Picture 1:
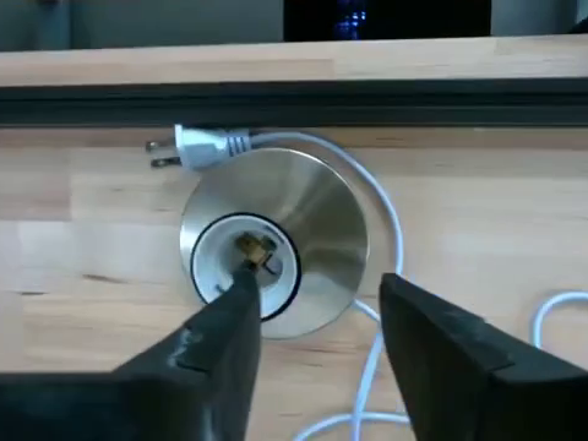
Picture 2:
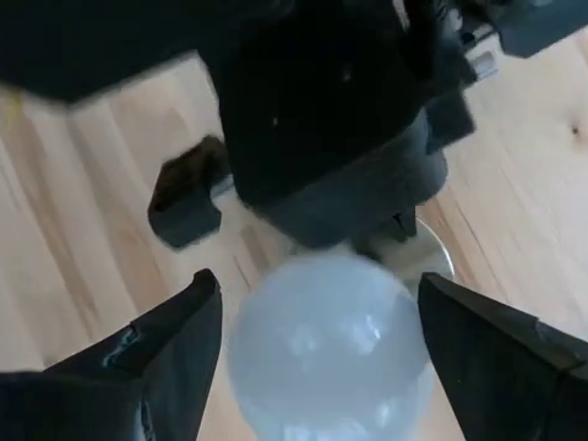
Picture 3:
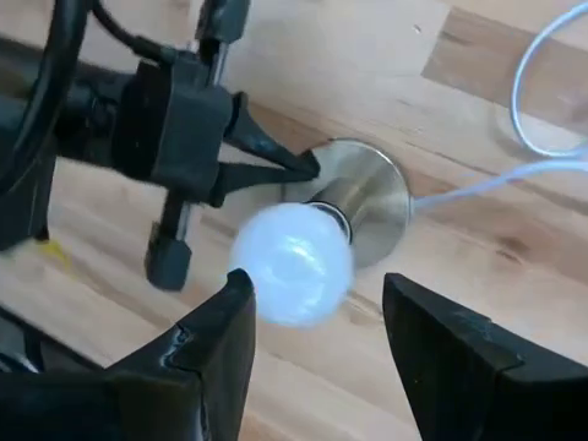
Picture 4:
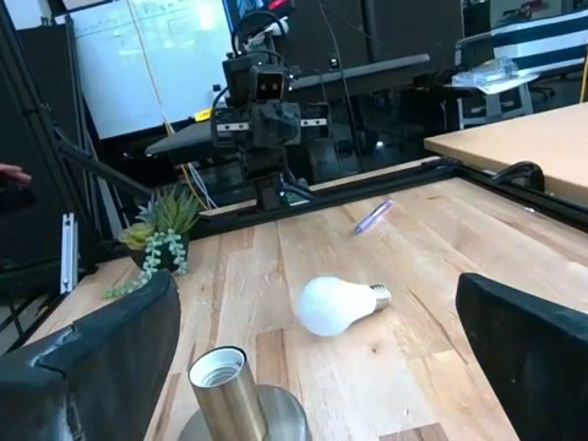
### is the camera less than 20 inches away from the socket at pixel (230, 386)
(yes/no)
Yes

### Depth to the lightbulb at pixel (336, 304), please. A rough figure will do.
It's about 15 inches away.

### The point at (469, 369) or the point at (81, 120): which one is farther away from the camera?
The point at (81, 120) is further away.

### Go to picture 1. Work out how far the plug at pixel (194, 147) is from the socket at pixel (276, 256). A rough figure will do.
Best guess: 3 inches.

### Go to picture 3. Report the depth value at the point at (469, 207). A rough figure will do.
It's about 11 inches away.

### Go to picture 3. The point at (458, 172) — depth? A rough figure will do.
Close to 11 inches.

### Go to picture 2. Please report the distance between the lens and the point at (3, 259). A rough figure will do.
Depth: 11 inches.

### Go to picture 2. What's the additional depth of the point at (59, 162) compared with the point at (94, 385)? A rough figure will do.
About 9 inches further away.

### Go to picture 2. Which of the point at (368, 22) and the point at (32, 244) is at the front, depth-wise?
Closer: the point at (368, 22)

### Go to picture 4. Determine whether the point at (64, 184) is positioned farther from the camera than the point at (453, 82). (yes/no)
No

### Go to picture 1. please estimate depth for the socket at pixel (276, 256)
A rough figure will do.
About 8 inches.

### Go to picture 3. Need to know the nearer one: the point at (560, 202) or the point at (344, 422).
That would be the point at (560, 202).

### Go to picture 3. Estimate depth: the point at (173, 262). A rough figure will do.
Roughly 9 inches from the viewpoint.

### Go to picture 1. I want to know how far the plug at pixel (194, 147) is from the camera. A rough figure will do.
About 8 inches.

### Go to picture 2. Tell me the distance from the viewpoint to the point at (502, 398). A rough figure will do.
I'd estimate 3 inches.

